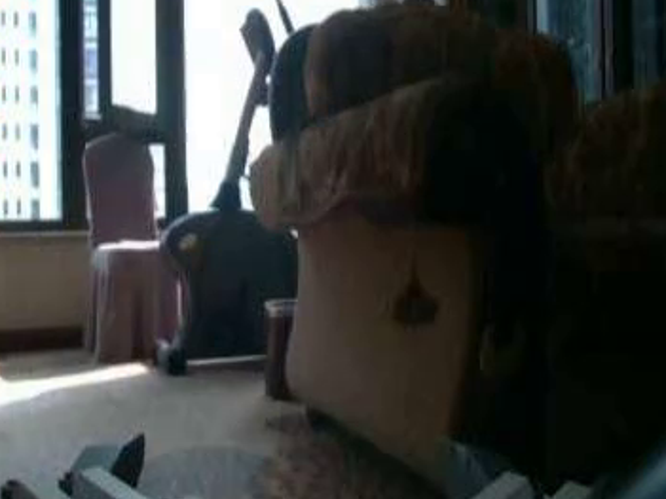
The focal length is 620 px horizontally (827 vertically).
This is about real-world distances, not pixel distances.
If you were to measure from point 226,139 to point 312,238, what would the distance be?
6.665 feet

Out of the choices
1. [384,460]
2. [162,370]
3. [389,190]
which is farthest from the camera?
[162,370]

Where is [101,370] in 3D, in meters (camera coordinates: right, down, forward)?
(-1.018, 0.398, 2.601)

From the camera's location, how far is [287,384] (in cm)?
193.2

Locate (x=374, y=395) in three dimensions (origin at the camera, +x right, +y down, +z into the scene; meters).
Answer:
(0.092, 0.257, 1.471)

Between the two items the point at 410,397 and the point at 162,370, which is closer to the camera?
the point at 410,397

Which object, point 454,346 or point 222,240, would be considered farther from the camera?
point 222,240

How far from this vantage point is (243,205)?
277.1 cm

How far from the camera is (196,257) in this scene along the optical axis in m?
2.69

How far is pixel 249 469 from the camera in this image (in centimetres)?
149.6

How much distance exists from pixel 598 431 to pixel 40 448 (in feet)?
4.51

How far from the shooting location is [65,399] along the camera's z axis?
211.9 centimetres

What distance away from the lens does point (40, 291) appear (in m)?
3.15

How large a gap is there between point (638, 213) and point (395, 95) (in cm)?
78.0

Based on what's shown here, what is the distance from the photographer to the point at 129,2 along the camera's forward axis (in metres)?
3.49

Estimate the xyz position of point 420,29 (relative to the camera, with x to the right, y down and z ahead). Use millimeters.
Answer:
(247, -484, 1844)

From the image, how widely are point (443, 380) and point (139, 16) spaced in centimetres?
290.5

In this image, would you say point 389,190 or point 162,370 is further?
point 162,370

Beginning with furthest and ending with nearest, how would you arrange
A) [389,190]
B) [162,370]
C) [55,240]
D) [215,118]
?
[215,118], [55,240], [162,370], [389,190]

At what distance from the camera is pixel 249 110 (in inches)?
110.61

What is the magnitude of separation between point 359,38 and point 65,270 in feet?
7.13

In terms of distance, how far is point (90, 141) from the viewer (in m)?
3.24

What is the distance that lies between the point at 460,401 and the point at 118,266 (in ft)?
6.76
